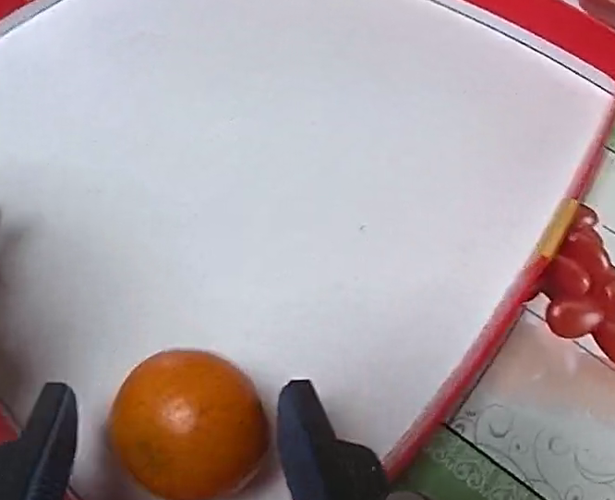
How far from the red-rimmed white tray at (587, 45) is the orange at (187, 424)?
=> 22.6 cm
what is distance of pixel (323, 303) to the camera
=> 15.5 cm
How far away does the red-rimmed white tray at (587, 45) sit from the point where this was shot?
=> 22.0 cm
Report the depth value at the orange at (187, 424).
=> 10.2 cm
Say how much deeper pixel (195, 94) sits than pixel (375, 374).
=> 6.4 cm
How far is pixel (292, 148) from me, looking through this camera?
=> 19.1 cm
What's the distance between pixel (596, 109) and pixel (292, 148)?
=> 13.2 cm
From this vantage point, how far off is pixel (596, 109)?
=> 21.2 cm
